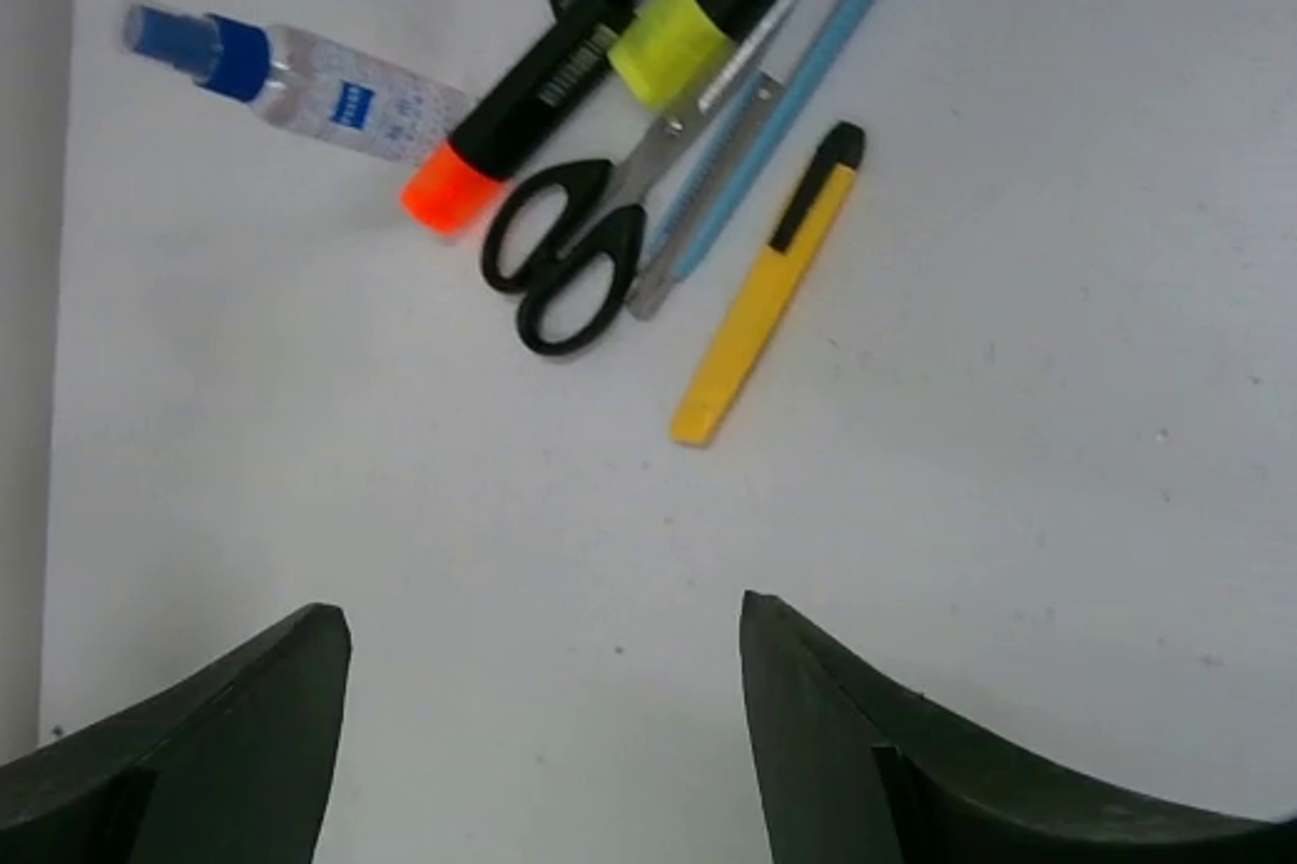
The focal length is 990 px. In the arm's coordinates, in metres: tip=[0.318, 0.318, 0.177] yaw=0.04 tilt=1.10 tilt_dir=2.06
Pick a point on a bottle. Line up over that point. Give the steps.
Bottle: pixel (302, 78)
Spot straight below the gripper: (927, 586)
Offset right in the image ≈ -0.161 m
Offset up in the image ≈ 0.161 m
Image right, in the arm's axes = (cos(yaw), sin(yaw)) = (cos(0.04), sin(0.04)) = (0.999, 0.040)
Image up, in the arm's axes = (-sin(yaw), cos(yaw)) = (-0.040, 0.999)
Move = offset right × image right + offset up × image up = -0.161 × (0.999, 0.040) + 0.161 × (-0.040, 0.999) = (-0.167, 0.154) m
New position = tip + move = (0.318, 0.318) + (-0.167, 0.154) = (0.151, 0.472) m
Distance to move = √((-0.167)² + 0.154²) = 0.227 m
Lined up before the move (within 0.02 m)? 0.227 ≥ 0.02, so no
